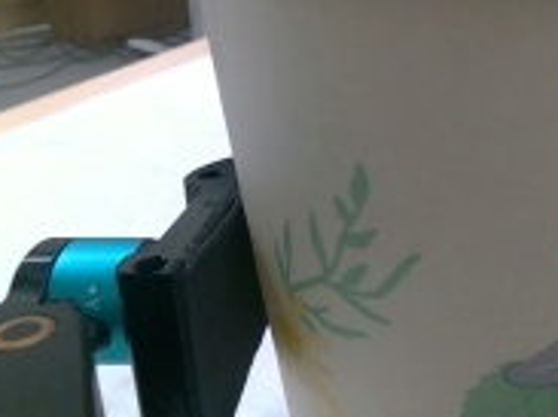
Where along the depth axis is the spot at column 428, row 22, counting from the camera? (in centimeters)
5.3cm.
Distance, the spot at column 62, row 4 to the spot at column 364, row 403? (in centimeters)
275.3cm.
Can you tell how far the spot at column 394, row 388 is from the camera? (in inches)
2.9in.
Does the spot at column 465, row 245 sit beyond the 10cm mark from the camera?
Nope.
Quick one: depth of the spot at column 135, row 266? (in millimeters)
78mm.
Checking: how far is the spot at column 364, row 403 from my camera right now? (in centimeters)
7.9cm.
